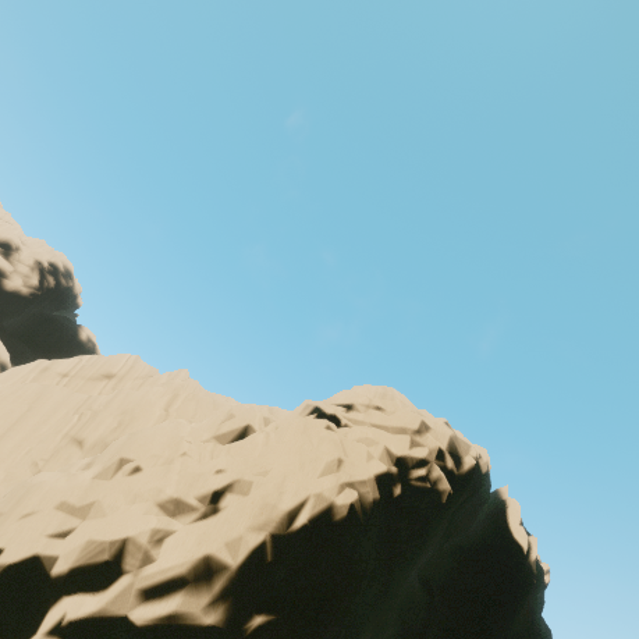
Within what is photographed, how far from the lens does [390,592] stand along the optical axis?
14.9 meters

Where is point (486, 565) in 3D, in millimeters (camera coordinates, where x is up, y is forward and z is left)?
(-9763, 19207, -6558)

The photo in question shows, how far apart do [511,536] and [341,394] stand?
9.31 meters

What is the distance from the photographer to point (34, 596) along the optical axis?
1220cm

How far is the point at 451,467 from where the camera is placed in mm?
18042

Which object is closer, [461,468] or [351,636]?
[351,636]

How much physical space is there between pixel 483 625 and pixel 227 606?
32.9 feet

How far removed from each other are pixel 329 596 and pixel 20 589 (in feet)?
27.5

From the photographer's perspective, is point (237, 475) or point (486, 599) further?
point (486, 599)

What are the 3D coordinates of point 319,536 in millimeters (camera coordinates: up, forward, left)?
(-5954, 12861, 69)

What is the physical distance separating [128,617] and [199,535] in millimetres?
2422

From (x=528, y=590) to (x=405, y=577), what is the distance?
5.97 metres

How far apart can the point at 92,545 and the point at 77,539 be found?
634 millimetres

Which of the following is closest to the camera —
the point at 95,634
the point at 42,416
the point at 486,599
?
the point at 95,634

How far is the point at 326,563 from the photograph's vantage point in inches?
509

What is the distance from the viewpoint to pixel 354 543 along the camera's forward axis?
13400 millimetres

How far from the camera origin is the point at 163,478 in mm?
14247

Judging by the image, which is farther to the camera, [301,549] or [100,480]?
[100,480]

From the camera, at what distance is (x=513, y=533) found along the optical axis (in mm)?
20427

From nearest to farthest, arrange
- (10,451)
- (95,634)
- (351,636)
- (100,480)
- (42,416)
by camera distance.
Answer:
(95,634) → (351,636) → (100,480) → (10,451) → (42,416)

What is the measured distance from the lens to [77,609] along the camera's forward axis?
11574 mm

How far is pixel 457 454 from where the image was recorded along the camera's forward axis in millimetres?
18808

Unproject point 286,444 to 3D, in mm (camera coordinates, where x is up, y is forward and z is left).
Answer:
(-4254, 15624, 1218)
